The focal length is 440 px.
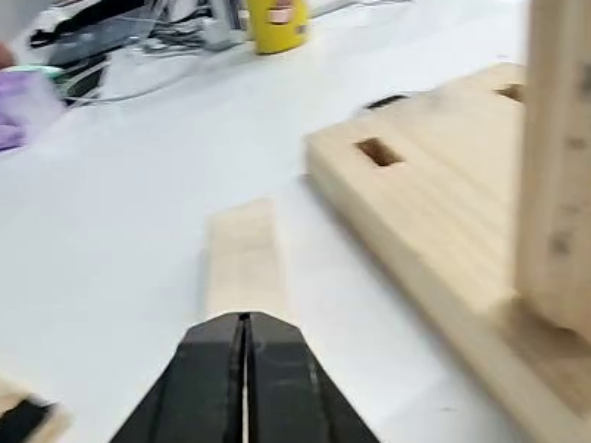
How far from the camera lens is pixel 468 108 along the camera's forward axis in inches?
10.82

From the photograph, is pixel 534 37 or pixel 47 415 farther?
pixel 47 415

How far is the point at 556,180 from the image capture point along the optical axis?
4.67 inches

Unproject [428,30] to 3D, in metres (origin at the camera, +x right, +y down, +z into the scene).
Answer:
(0.126, -0.183, 0.495)

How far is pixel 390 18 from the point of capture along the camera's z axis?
1.857ft

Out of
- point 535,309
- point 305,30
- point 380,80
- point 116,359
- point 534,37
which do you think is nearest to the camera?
point 534,37

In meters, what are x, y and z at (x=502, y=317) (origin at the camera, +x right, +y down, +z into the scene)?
(0.066, 0.032, 0.151)

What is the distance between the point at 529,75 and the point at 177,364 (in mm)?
103

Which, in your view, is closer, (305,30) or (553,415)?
(553,415)

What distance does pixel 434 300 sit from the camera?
0.580ft

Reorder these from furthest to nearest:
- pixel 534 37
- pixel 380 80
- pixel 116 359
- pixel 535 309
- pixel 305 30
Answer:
pixel 305 30 > pixel 380 80 > pixel 116 359 > pixel 535 309 > pixel 534 37

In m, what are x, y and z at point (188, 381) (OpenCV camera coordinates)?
(-0.017, 0.025, 0.066)

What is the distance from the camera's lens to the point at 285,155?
0.34m

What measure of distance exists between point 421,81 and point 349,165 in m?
0.17

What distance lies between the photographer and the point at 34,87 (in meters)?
0.53

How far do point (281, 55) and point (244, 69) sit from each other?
0.156 ft

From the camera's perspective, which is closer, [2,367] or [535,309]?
[535,309]

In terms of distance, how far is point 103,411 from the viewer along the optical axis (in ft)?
0.55

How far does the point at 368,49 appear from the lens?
1.616 feet

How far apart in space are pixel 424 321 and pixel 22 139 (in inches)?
20.22

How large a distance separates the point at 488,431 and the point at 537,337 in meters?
0.03

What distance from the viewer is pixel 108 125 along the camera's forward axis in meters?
0.49

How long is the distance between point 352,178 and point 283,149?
117 mm
